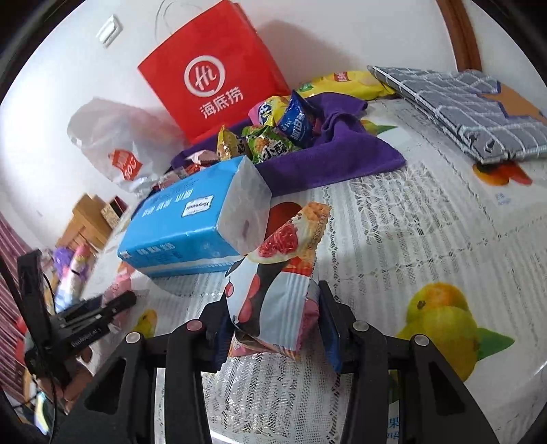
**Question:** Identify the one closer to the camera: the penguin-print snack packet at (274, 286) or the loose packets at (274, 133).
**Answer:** The penguin-print snack packet.

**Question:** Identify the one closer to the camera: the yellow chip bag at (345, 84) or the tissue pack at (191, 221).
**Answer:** The tissue pack.

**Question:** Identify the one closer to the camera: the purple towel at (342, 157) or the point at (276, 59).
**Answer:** The purple towel at (342, 157).

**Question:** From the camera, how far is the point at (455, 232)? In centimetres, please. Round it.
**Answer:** Approx. 10 centimetres.

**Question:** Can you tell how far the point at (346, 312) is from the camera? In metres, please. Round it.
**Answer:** Approx. 0.08 metres.

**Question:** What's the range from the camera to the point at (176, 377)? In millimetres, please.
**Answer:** Approx. 45 millimetres.

